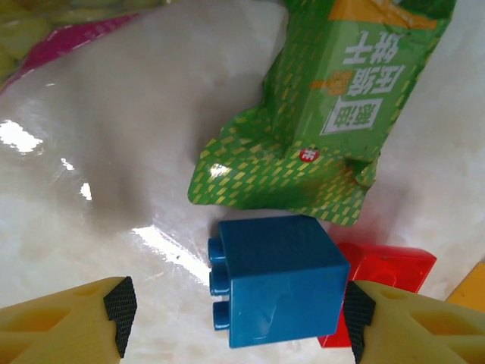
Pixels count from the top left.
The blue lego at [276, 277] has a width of 4.4 centimetres.
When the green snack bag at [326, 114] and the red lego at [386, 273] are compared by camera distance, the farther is the red lego.
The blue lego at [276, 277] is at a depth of 9.0 centimetres.
